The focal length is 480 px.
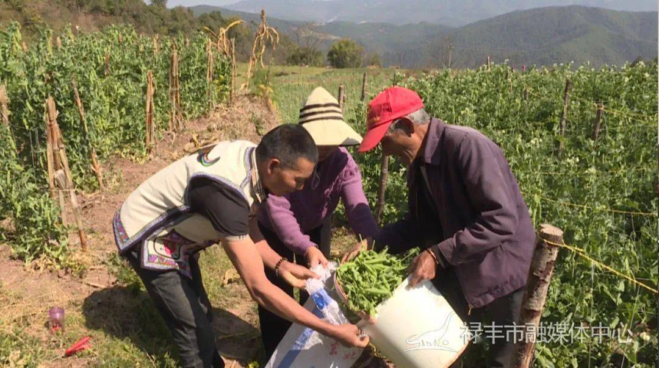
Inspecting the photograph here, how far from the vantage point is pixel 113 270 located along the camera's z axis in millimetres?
4141

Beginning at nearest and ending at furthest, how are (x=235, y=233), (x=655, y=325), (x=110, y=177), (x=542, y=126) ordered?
(x=235, y=233)
(x=655, y=325)
(x=110, y=177)
(x=542, y=126)

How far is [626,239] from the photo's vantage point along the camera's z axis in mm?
3871

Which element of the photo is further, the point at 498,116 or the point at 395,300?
the point at 498,116

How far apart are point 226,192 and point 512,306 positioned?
1.47 m

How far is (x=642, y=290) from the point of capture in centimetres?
293

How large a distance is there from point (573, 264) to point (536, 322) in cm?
122

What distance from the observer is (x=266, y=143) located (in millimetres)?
2020

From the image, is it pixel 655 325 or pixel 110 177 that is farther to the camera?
pixel 110 177

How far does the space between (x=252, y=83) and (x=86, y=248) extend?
6373mm

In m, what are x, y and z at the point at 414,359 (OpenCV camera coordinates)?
(0.38, 0.78, 2.15)

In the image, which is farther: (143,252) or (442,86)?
(442,86)

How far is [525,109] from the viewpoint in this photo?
8359 millimetres

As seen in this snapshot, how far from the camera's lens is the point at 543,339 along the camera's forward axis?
2838 millimetres

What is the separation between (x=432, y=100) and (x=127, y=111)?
15.9 ft

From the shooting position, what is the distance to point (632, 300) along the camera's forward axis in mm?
2902

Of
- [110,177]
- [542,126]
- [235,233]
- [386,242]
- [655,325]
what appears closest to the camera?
[235,233]

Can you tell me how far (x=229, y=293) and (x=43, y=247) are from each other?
5.37 ft

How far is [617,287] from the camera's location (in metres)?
2.78

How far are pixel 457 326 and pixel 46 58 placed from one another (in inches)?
213

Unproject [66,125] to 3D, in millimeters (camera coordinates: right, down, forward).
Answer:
(-3121, -691, 5707)

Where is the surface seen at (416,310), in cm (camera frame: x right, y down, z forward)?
(38, 56, 211)

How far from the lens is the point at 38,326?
3.36 metres
